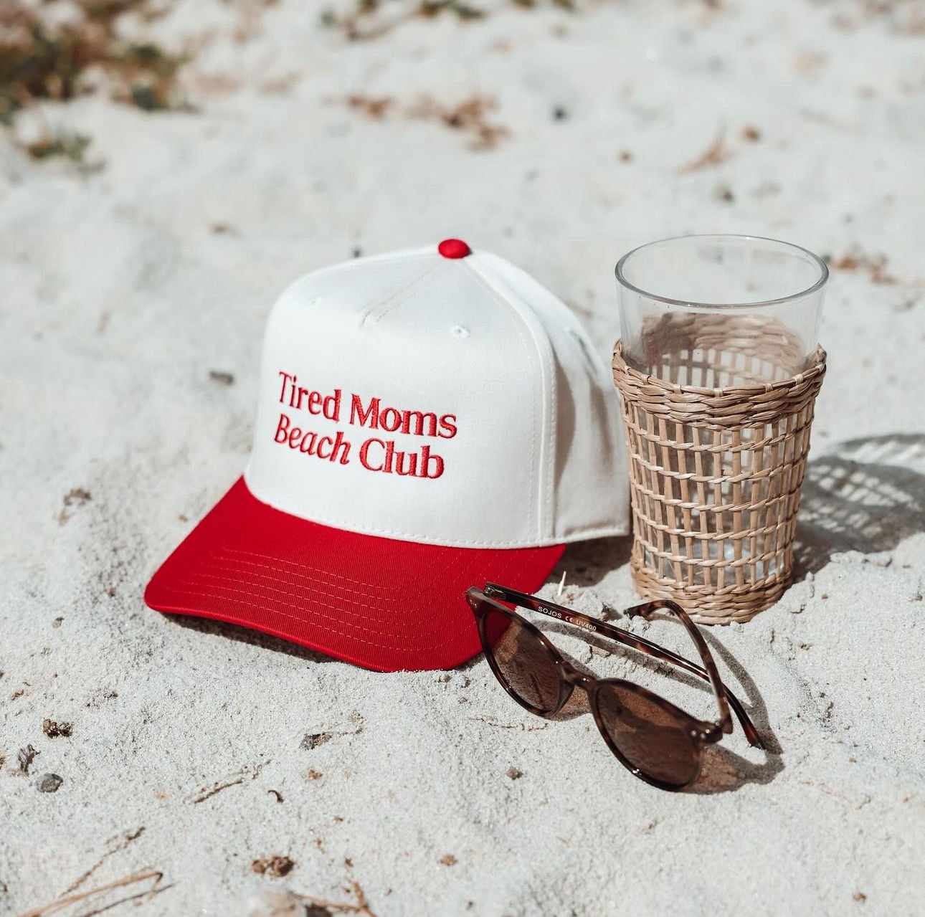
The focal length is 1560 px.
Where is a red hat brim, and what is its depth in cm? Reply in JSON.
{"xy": [337, 585], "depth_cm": 66.3}
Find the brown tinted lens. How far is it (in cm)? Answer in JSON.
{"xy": [647, 735], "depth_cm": 59.1}
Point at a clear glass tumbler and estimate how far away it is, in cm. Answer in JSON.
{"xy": [716, 416], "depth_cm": 61.0}
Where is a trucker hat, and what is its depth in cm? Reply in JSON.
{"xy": [407, 462], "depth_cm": 66.8}
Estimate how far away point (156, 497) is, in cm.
78.4
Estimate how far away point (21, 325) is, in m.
0.946
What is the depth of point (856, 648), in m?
0.650
